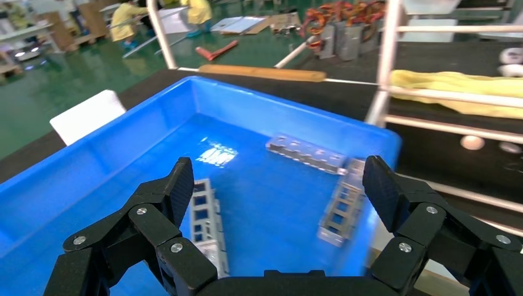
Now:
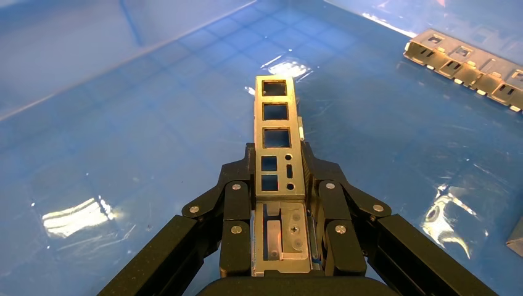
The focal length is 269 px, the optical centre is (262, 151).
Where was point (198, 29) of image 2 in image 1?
[143, 153]
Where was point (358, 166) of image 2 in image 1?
[250, 218]
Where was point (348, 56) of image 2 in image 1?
[238, 155]
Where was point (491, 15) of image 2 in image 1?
[300, 126]
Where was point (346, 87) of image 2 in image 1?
[239, 174]
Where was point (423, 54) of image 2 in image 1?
[277, 148]
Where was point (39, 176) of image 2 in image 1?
hidden
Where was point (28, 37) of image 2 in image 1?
[39, 187]
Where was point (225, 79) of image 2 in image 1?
hidden
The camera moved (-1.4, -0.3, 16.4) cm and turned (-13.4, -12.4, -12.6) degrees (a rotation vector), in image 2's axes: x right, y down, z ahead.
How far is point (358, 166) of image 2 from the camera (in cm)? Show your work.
In image 1: (250, 218)
Lens distortion: small
With the camera's turn undone = (250, 218) rotated by (13.4, 12.4, 12.6) degrees = (301, 157)
Disparity in x = 301 - 358 = -57 px
Pixels from centre = 301 - 262 = 39 px
Depth = (focal length × move right - pixels from centre × move ahead) / disparity = (269 × (-1.4) - 39 × 16.4) / (-57) = (-376.6 - 639.6) / (-57) = -1016.2 / (-57) = 17.8 cm
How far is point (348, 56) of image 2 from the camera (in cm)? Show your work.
In image 1: (238, 155)
Lens distortion: small
With the camera's turn undone = (238, 155) rotated by (13.4, 12.4, 12.6) degrees = (303, 92)
Disparity in x = 303 - 348 = -45 px
Pixels from centre = 303 - 262 = 41 px
Depth = (focal length × move right - pixels from centre × move ahead) / disparity = (269 × (-1.4) - 41 × 16.4) / (-45) = (-376.6 - 672.4) / (-45) = -1049 / (-45) = 23.3 cm
